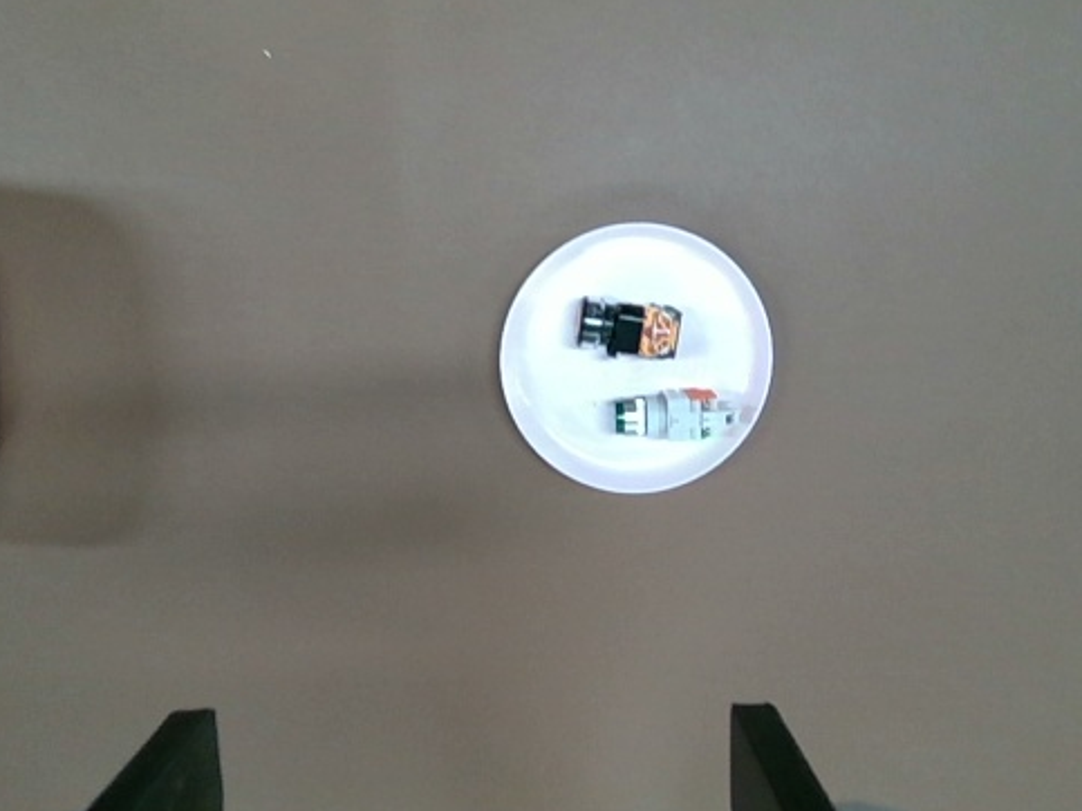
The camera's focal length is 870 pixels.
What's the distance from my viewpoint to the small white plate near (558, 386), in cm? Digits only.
60.9

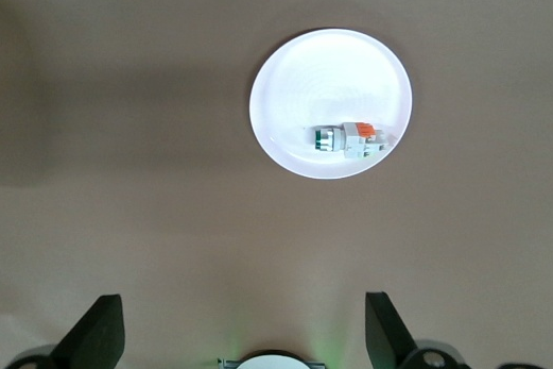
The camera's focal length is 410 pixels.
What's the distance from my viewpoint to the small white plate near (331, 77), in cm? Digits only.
46.9

